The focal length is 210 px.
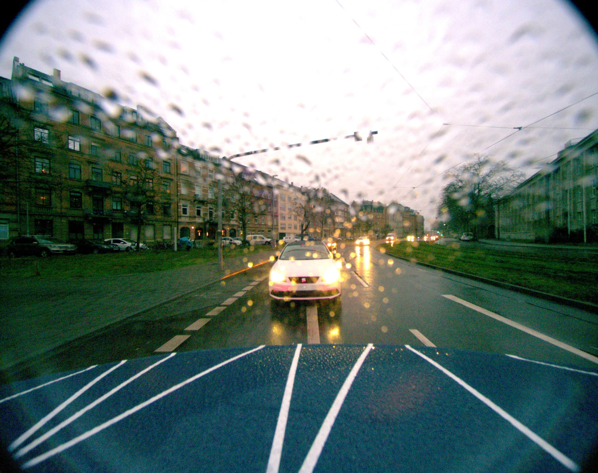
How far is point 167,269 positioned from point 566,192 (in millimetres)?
50257

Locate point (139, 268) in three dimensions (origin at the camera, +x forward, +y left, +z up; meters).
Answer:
(11.17, 8.56, -1.56)

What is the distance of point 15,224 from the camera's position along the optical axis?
871 inches

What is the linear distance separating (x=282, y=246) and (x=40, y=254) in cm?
2298

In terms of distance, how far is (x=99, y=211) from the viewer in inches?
1083

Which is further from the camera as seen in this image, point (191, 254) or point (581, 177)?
point (581, 177)

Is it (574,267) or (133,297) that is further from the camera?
(574,267)

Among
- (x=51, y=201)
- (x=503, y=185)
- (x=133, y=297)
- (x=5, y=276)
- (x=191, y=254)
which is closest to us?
(x=133, y=297)

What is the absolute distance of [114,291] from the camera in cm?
651

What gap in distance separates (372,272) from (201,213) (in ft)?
123

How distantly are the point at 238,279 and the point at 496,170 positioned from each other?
4815cm

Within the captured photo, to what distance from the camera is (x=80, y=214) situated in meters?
26.1

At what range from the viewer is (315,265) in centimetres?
563

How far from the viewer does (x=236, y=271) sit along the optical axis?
10.5 m

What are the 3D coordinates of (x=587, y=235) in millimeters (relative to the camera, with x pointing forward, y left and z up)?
(21079, -28858, 322)

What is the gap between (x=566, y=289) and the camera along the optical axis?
5.72 m

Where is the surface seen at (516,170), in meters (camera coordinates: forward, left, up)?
(38.45, -39.65, 12.48)

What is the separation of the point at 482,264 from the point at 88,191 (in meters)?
40.0

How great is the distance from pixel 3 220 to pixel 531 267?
42806mm

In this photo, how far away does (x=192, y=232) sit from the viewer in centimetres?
3779

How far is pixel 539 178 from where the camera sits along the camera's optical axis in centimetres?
3848

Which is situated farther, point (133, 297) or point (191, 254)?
point (191, 254)

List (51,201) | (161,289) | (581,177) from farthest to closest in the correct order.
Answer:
1. (581,177)
2. (51,201)
3. (161,289)
